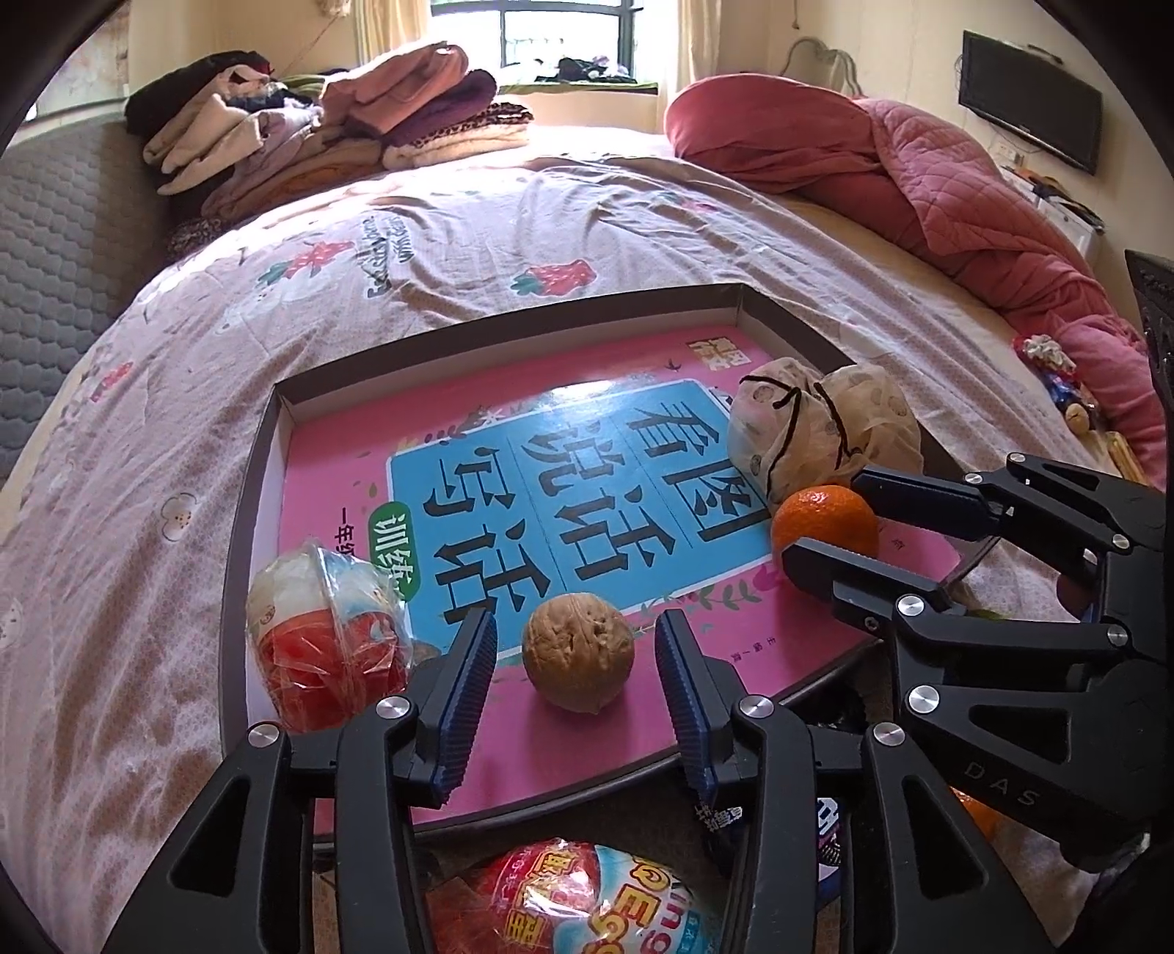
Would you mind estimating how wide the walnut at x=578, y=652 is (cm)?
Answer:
3.2 cm.
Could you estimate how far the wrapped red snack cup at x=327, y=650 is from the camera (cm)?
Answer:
9.5 cm.
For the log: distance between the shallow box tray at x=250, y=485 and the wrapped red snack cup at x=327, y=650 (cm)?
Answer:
11.6 cm.
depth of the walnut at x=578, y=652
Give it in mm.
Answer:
114 mm.
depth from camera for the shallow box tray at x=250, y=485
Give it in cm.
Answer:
16.2 cm.
